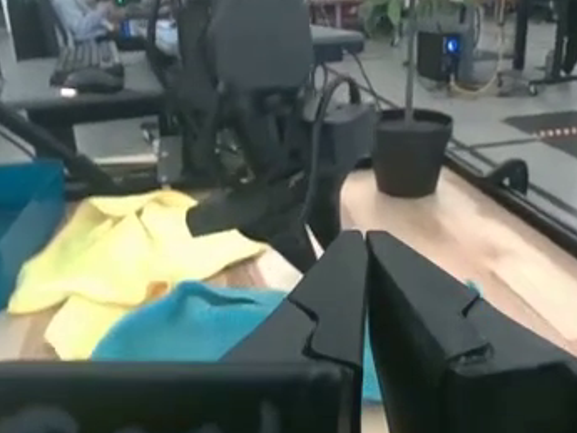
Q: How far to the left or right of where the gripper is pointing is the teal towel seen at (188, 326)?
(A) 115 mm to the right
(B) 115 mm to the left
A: (B) 115 mm to the left
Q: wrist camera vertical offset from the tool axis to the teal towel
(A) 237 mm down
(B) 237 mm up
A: (A) 237 mm down
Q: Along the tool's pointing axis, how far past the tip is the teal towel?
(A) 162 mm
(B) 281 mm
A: (B) 281 mm
